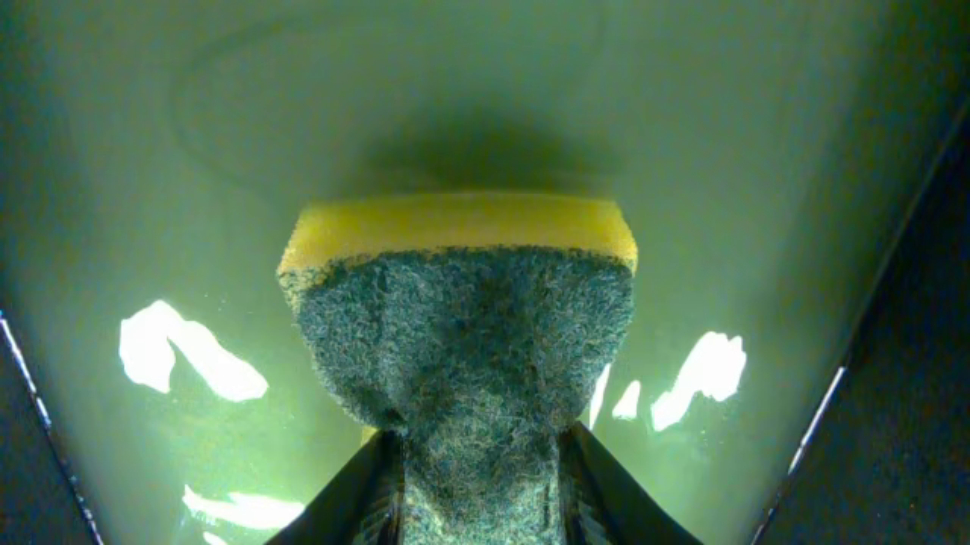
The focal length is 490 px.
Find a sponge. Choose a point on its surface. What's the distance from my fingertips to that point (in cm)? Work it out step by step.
Where the fingertips would meet: at (481, 447), depth ≈ 9.5 cm
Sponge: at (459, 289), depth ≈ 7.2 cm
Forward = object depth − fingertip depth = 7.2 − 9.5 = -2.3 cm
Right of the fingertips ≈ -0.3 cm
Down from the fingertips ≈ -3.1 cm
Distance = √(forward² + right² + down²) = √((-2.3)² + (-0.3)² + (-3.1)²) = 3.9 cm
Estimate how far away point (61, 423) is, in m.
0.113
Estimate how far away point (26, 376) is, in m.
0.106
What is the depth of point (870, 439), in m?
0.097
